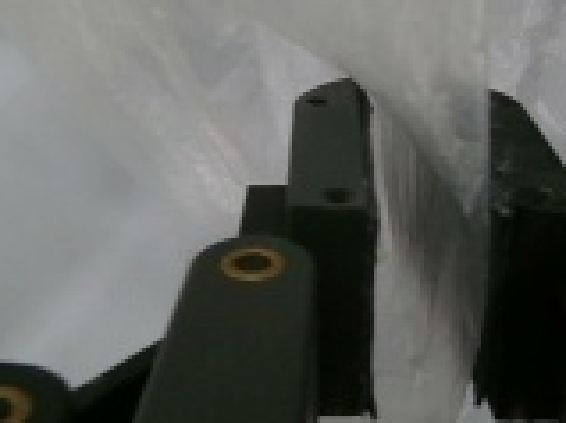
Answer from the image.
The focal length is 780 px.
Operator: When you look at this photo, can you tell me which of the two, the point at (147,268) or the point at (97,26), is positioned farther away from the camera that took it?
Robot: point at (97,26)
Operator: Tell me if the point at (197,172) is farther away than the point at (343,364).
Robot: Yes.
Operator: Which one is closer up, the point at (272,168) or the point at (16,357)?
Robot: point at (16,357)
Operator: Guess how far the point at (108,357) is from the lens. (in cm) Number only.
Robot: 13.5
Operator: need distance the point at (108,357) to the point at (16,357)
(in cm) Number only.
Robot: 1.5
